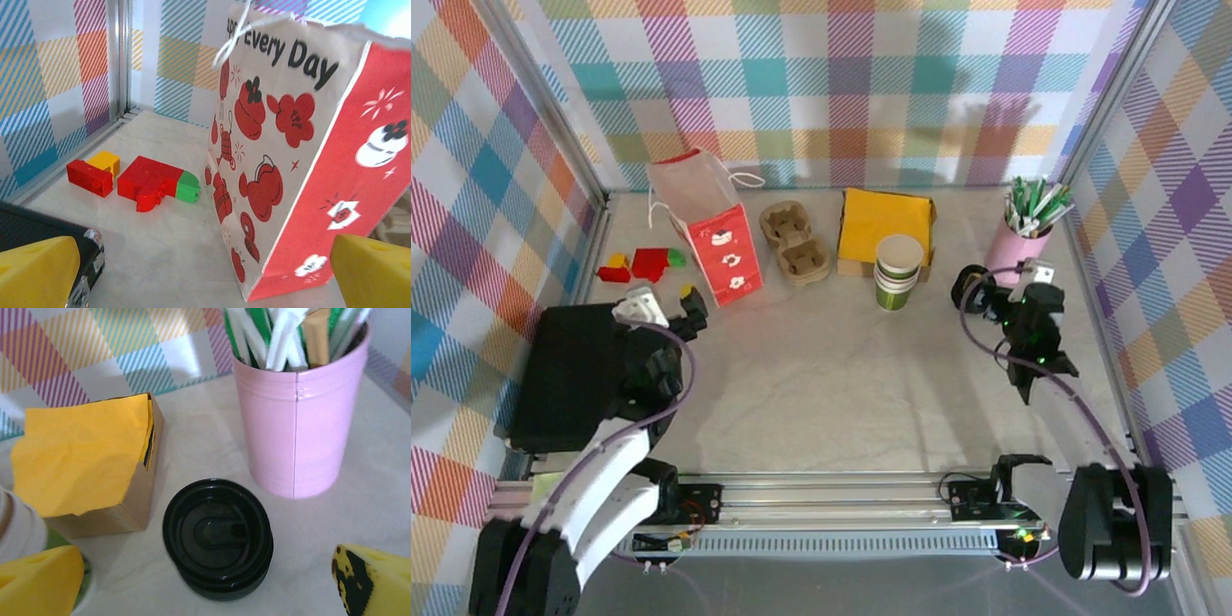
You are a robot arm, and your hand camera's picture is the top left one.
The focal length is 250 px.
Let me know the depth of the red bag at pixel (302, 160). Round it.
The camera is 0.18 meters from the red bag at pixel (302, 160).

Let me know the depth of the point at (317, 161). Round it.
The camera is 0.17 meters from the point at (317, 161).

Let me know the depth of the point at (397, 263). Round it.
The camera is 0.07 meters from the point at (397, 263).

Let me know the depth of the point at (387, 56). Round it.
The camera is 0.13 meters from the point at (387, 56).

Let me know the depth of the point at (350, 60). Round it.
The camera is 0.14 meters from the point at (350, 60).

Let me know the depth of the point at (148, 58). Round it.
The camera is 0.55 meters from the point at (148, 58).

